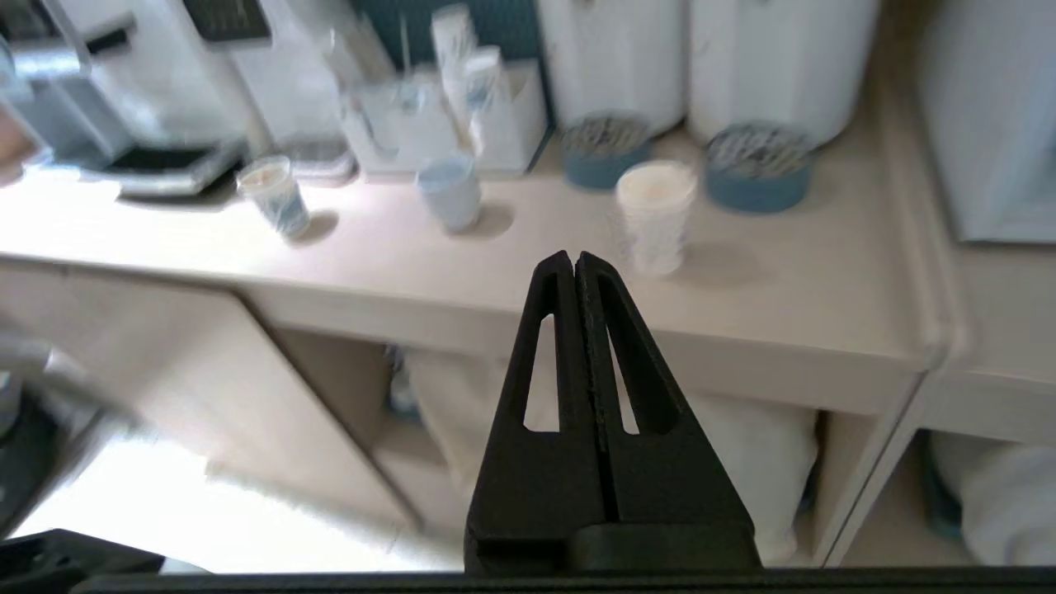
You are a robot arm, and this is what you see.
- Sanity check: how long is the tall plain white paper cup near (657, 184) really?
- About 118 mm.
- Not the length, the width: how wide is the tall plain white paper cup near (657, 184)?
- About 63 mm.
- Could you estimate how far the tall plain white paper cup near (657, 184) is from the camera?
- About 545 mm.
